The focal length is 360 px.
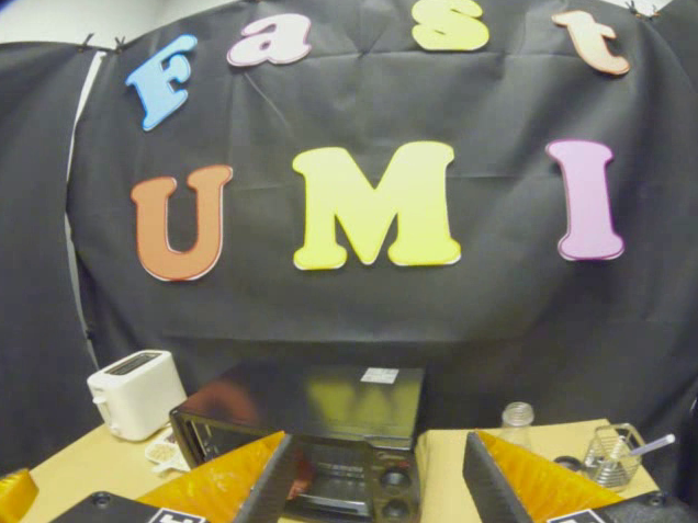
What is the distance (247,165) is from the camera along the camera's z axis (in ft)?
2.575

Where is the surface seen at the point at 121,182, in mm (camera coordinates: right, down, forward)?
(-689, -295, 882)

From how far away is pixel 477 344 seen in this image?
678 millimetres

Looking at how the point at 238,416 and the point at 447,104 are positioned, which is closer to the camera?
the point at 238,416

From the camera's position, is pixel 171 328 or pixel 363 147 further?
pixel 171 328

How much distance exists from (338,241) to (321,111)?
1.150ft

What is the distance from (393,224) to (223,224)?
1.318 ft

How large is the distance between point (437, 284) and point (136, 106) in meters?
1.065

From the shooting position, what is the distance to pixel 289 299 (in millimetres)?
779

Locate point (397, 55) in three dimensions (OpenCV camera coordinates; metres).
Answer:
(0.103, -0.569, 0.704)

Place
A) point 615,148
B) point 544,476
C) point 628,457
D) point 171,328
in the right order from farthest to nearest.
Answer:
point 171,328, point 615,148, point 628,457, point 544,476

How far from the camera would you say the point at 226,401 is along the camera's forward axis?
435 millimetres

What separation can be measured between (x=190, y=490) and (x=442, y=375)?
696 mm

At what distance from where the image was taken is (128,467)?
46.7cm

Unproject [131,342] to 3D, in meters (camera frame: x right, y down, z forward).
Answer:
(-0.688, 0.260, 0.922)

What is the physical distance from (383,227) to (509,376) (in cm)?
45.6

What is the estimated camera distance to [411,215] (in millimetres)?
720

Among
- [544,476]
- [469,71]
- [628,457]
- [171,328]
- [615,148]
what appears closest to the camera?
[544,476]

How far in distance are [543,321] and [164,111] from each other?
45.09 inches

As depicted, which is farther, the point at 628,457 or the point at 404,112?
the point at 404,112

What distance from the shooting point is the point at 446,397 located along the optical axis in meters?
0.699

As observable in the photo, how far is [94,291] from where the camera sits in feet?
3.123

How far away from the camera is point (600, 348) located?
1.992ft
